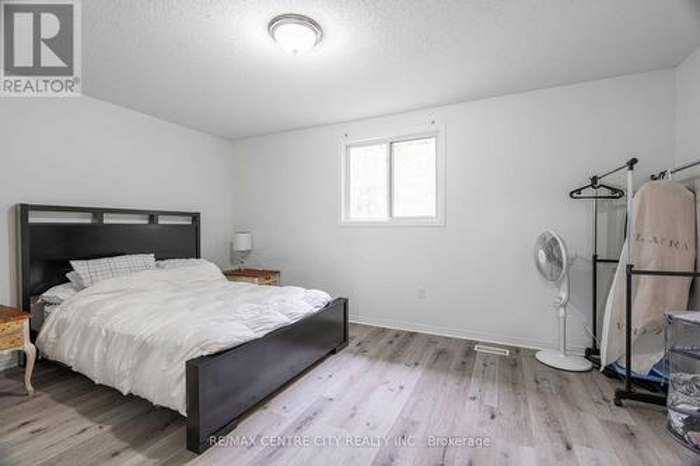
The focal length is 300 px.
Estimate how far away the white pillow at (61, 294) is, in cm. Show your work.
Opposite edges: (41, 302), (71, 283)
Real size ~ 29.7 cm
Size in the image = sqrt((71 - 41)**2 + (302 - 283)**2) = 36 px
Distance = focal length * real size / size in the image = 300 * 29.7 / 36 = 247.5 cm
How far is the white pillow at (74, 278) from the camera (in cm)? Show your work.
Opposite edges: (69, 271), (82, 289)
Real size ~ 19.2 cm
Size in the image = sqrt((82 - 69)**2 + (289 - 271)**2) = 22 px
Distance = focal length * real size / size in the image = 300 * 19.2 / 22 = 261.8 cm
